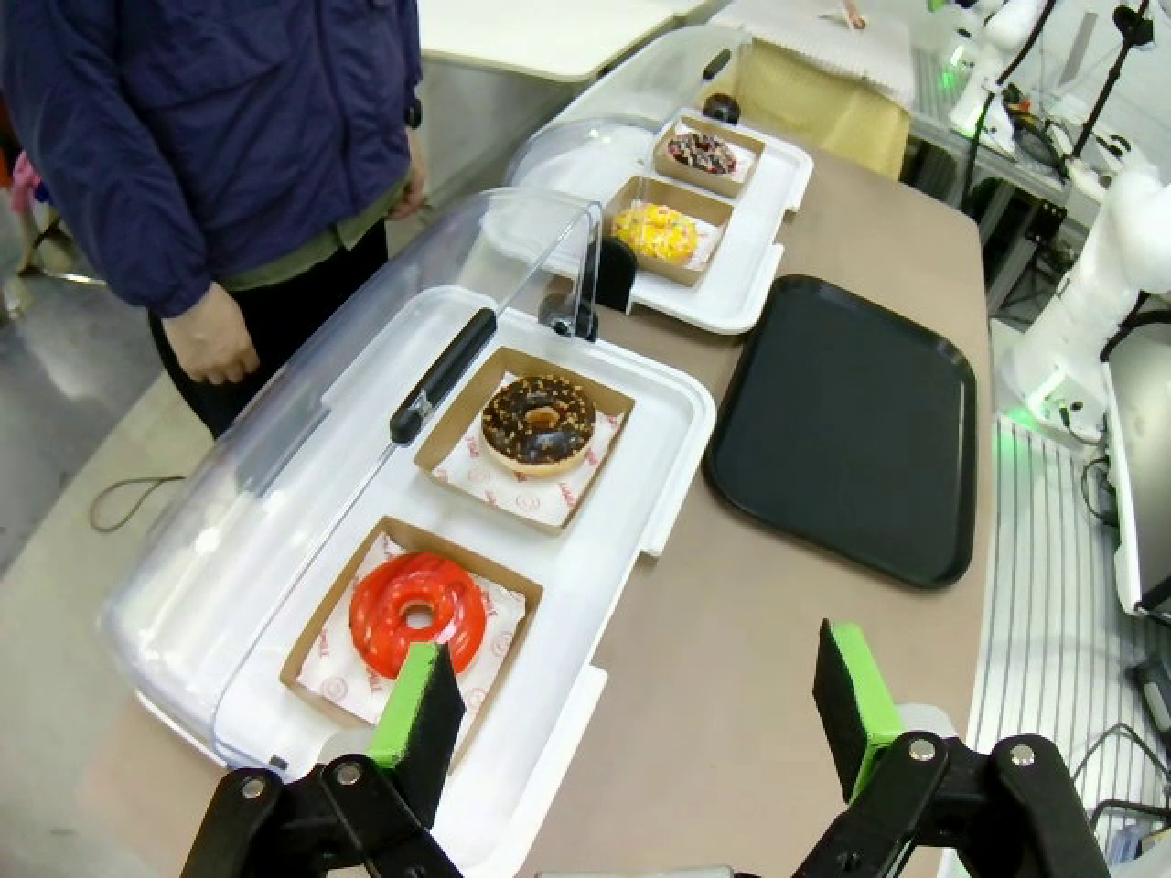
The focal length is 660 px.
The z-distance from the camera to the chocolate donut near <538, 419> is 53.6 centimetres.
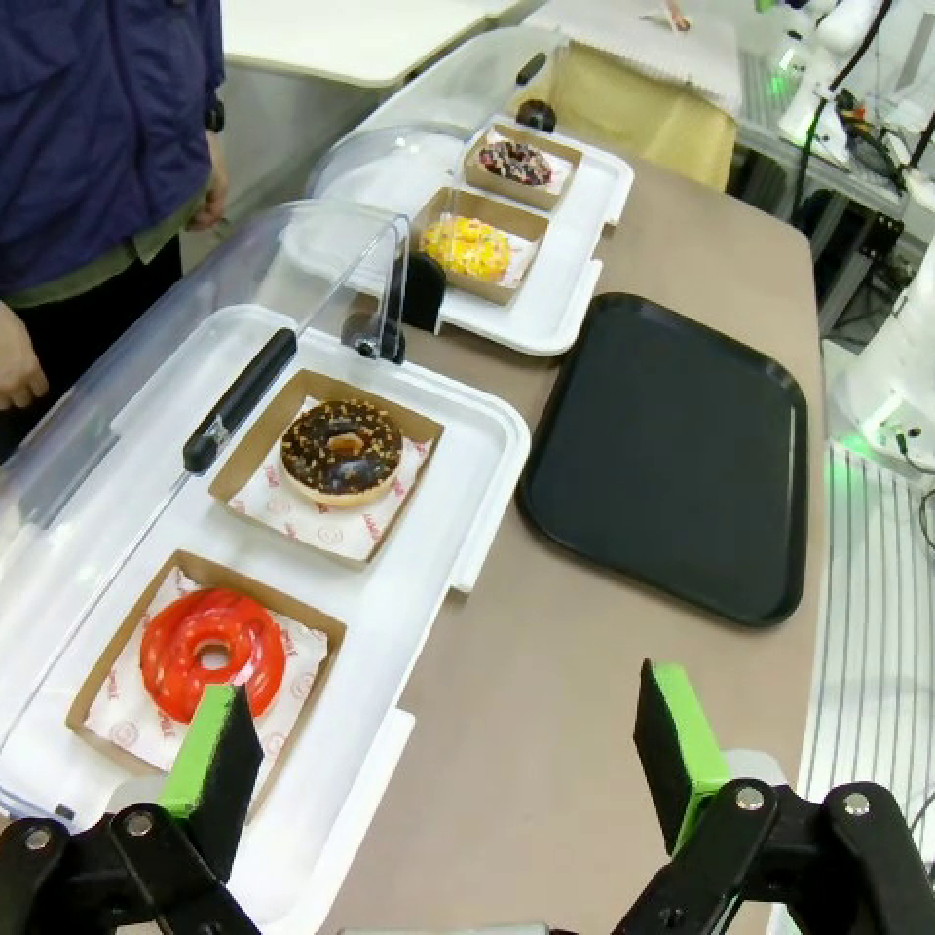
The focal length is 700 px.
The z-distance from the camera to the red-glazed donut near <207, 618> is 43.1 centimetres.
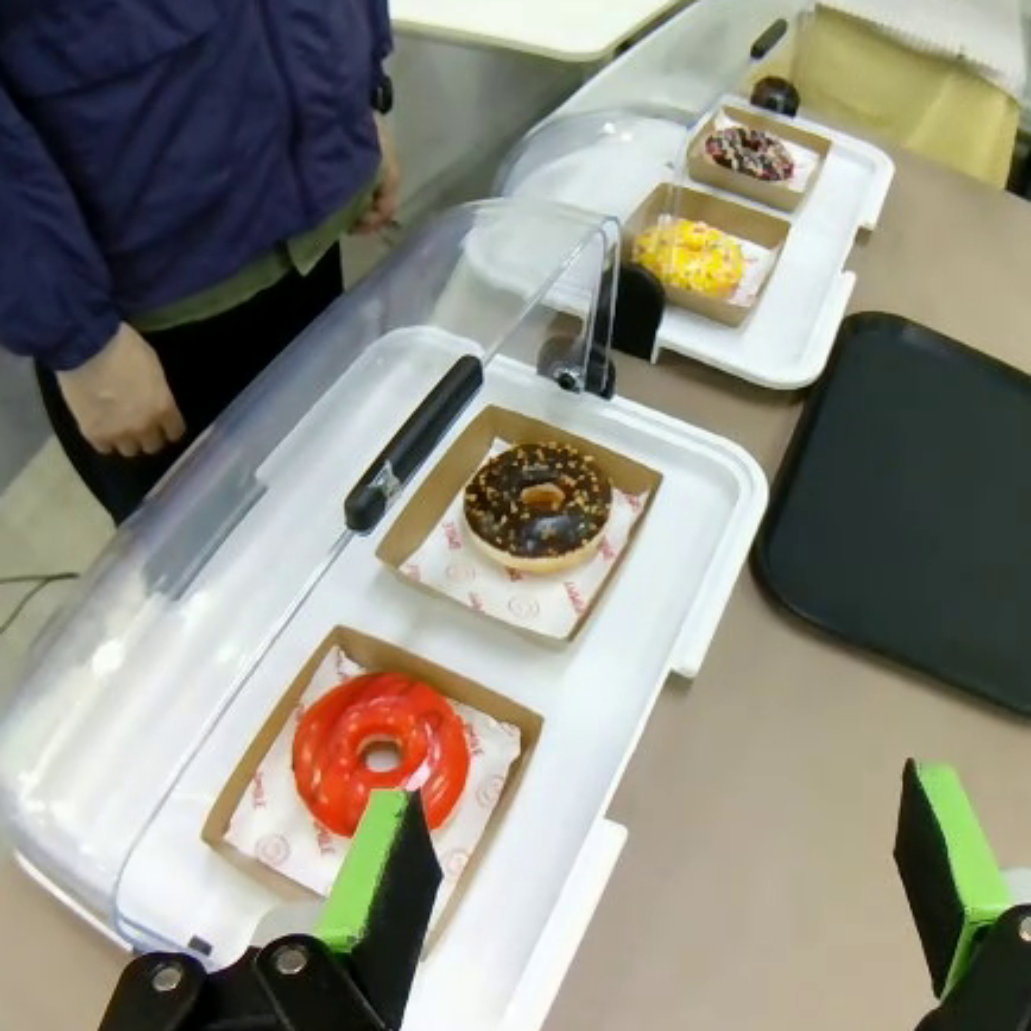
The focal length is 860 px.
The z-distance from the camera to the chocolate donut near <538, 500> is 53.6 centimetres.
